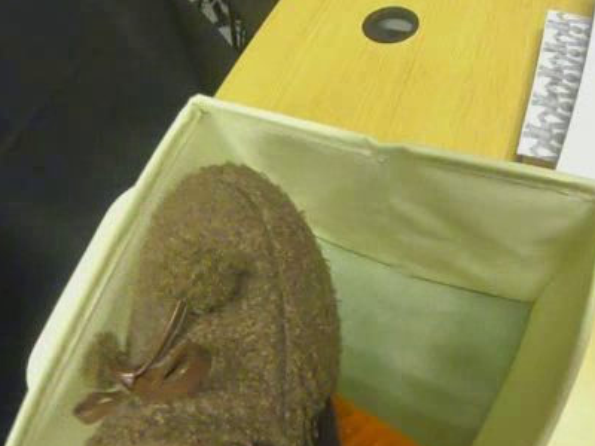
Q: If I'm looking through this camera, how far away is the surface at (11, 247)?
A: 0.672 m
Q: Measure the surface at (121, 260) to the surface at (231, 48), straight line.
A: 0.777 m
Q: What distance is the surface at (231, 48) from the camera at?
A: 0.877 m
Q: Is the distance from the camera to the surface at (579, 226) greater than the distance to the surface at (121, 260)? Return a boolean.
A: False
